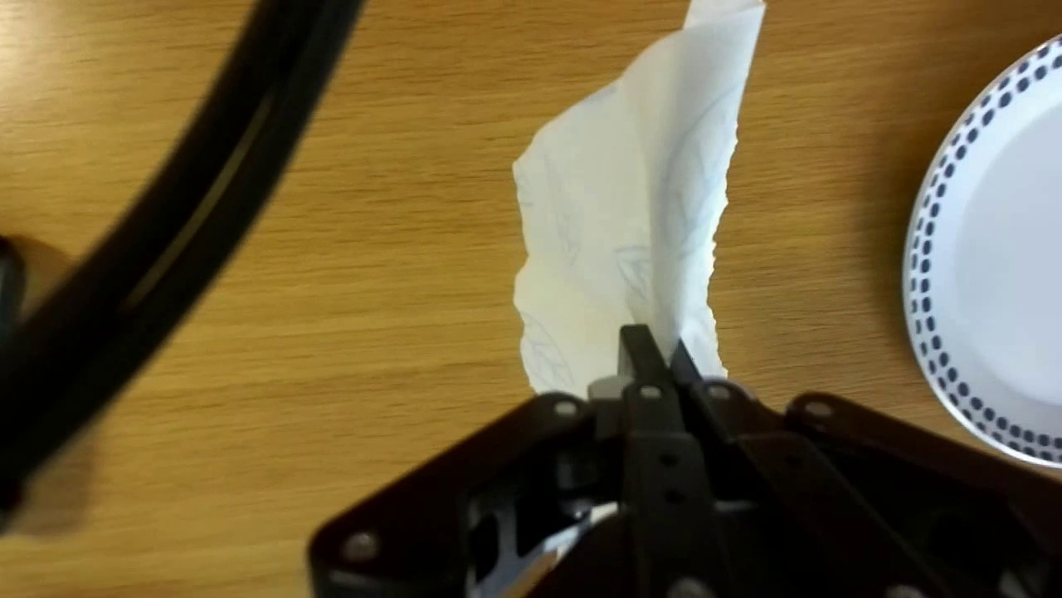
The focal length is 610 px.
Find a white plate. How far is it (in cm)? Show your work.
Position in the image: (982, 256)
Endpoints: (982, 91), (982, 439)
Apparent size = 439 - 91 = 348 px
True size ≈ 20.1 cm
Distance from the camera = focal length × true size / apparent size = 610 × 20.1 / 348 = 35.2 cm
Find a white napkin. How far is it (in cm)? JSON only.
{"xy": [621, 167], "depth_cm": 15.9}
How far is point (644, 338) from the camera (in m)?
0.158
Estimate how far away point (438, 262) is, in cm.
34.1
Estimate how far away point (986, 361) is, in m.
0.372
